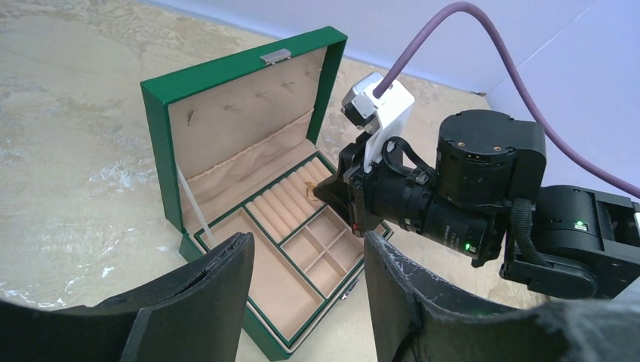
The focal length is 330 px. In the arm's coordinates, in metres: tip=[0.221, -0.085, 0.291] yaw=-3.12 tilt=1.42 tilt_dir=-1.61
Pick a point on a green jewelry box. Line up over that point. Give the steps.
Green jewelry box: at (236, 108)
Spot straight below the gripper: (213, 331)
Gap right in the image ≈ -0.035 m (as if seen from straight overhead; perspective puts the point's pixel right of the landing spot)
Gap up in the image ≈ 0.173 m
Image right, in the arm's axes = (cos(yaw), sin(yaw)) = (cos(-3.12), sin(-3.12)) = (-1.000, -0.022)
Image up, in the arm's axes = (-sin(yaw), cos(yaw)) = (0.022, -1.000)
Move = gap right × image right + gap up × image up = -0.035 × (-1.000, -0.022) + 0.173 × (0.022, -1.000) = (0.039, -0.172) m
Target = tip + move = (0.221, -0.085) + (0.039, -0.172) = (0.260, -0.257) m
Length of the move = √(0.039² + (-0.172)²) = 0.176 m
Lined up already (within 0.02 m)? 0.176 ≥ 0.02, so no
